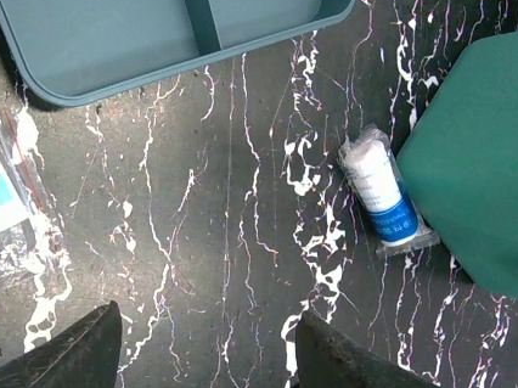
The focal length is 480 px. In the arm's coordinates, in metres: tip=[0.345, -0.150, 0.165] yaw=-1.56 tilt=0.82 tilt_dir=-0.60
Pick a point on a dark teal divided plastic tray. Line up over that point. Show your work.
Dark teal divided plastic tray: pixel (94, 29)
Where the gripper would land: (76, 239)
Offset right in the picture ≈ 0.014 m
Offset up in the picture ≈ 0.112 m
Picture right, in the arm's axes = (cos(yaw), sin(yaw)) = (cos(-1.56), sin(-1.56)) = (0.011, -1.000)
Picture up, in the arm's axes = (-sin(yaw), cos(yaw)) = (1.000, 0.011)
Move = offset right × picture right + offset up × picture up = 0.014 × (0.011, -1.000) + 0.112 × (1.000, 0.011) = (0.112, -0.013) m
New position = tip + move = (0.345, -0.150) + (0.112, -0.013) = (0.457, -0.163) m
Distance to move = √(0.112² + (-0.013)²) = 0.113 m
Lined up before moving (within 0.02 m)? 0.113 ≥ 0.02, so no
